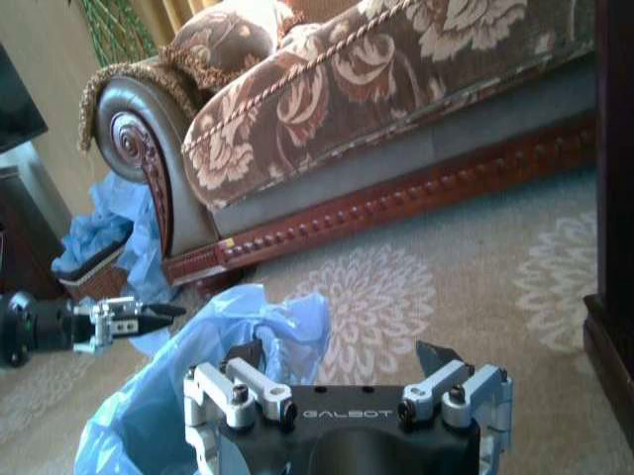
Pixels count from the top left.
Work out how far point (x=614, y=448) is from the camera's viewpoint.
~40.0 cm
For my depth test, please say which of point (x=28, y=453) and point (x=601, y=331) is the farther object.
point (x=28, y=453)
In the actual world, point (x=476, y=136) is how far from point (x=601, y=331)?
~41.7 cm
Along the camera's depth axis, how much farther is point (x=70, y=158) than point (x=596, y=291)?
~156.9 cm
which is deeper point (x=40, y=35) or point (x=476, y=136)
point (x=40, y=35)
